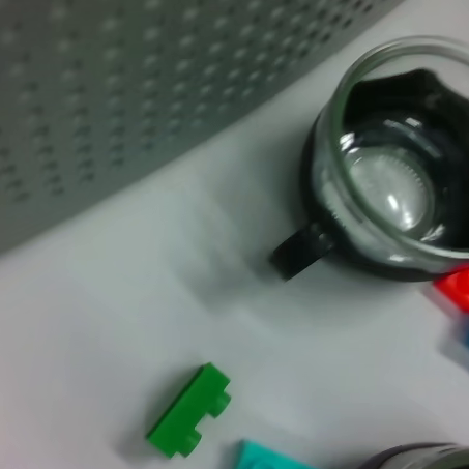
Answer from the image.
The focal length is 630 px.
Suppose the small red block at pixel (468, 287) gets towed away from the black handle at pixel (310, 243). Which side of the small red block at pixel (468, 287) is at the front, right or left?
right
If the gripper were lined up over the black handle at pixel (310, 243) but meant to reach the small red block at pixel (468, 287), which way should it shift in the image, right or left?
right
